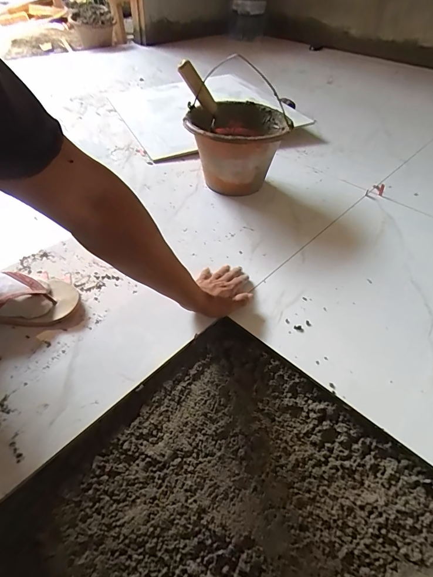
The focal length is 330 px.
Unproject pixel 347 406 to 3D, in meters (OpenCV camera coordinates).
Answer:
(0.189, 0.171, 0.481)

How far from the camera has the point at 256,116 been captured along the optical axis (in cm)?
91.5

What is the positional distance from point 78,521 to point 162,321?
0.291m

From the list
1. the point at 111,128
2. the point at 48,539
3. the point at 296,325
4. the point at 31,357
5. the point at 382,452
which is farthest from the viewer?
the point at 111,128

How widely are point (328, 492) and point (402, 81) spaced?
2.424 m

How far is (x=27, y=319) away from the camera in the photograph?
0.540 metres

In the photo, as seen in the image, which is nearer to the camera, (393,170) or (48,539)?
(48,539)

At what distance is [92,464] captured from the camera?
0.430m

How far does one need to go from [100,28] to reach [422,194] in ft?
7.720

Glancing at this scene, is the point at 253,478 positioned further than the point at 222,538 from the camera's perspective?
Yes

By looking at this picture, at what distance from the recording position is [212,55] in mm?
2200

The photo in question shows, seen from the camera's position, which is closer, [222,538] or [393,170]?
[222,538]

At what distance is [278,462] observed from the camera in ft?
1.454

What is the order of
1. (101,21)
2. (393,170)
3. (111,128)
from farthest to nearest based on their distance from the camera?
(101,21) > (111,128) > (393,170)

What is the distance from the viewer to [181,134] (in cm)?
110.7

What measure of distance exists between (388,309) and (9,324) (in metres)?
0.660

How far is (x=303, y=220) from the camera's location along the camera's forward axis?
0.796m

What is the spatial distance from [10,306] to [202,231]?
15.94 inches

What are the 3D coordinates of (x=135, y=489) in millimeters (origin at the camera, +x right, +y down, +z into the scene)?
(-101, 251, 414)

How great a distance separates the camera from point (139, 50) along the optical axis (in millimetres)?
2263

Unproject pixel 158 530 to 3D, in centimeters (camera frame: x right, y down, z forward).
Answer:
(-6.8, 28.3, 38.6)

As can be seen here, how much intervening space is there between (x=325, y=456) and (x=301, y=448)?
34mm

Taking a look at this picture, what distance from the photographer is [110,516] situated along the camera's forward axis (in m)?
0.395
